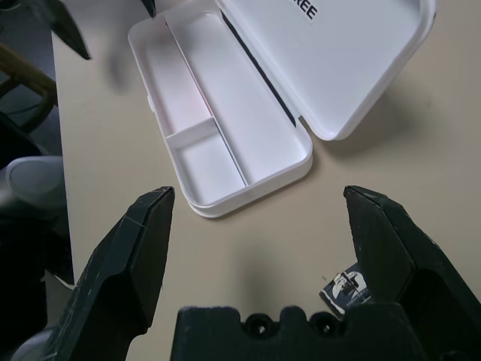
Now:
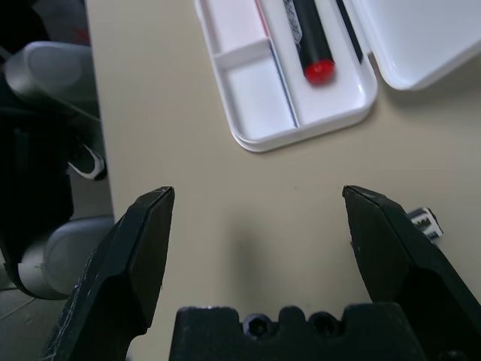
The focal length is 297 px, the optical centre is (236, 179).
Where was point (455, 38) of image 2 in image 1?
[355, 90]
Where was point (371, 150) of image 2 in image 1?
[321, 198]
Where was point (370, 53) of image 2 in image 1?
[300, 116]
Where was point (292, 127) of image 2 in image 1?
[243, 187]
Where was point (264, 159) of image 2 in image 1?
[223, 224]
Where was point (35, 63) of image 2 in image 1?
[16, 176]
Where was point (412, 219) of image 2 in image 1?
hidden
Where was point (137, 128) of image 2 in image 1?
[100, 214]
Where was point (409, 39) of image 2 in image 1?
[325, 98]
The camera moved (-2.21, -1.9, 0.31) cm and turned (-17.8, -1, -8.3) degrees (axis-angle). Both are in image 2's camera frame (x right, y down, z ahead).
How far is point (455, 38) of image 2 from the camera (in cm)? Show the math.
Match in image 1: (355, 90)
Lens distortion: small
Corrected for the turn = (355, 90) rotated by (17.8, 1, 8.3) degrees = (400, -3)
Disparity in x = 400 - 455 = -55 px
Pixels from centre = 400 - 236 = 164 px
Depth = (focal length · move right - pixels from centre · move ahead) / disparity = (297 · (-2.21) - 164 · 0.31) / (-55) = (-656.37 - 50.84) / (-55) = -707.21 / (-55) = 12.9 cm
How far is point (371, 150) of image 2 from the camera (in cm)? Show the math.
Match in image 1: (321, 198)
Lens distortion: small
Corrected for the turn = (321, 198) rotated by (17.8, 1, 8.3) degrees = (332, 117)
Disparity in x = 332 - 371 = -39 px
Pixels from centre = 332 - 236 = 96 px
Depth = (focal length · move right - pixels from centre · move ahead) / disparity = (297 · (-2.21) - 96 · 0.31) / (-39) = (-656.37 - 29.76) / (-39) = -686.13 / (-39) = 17.6 cm
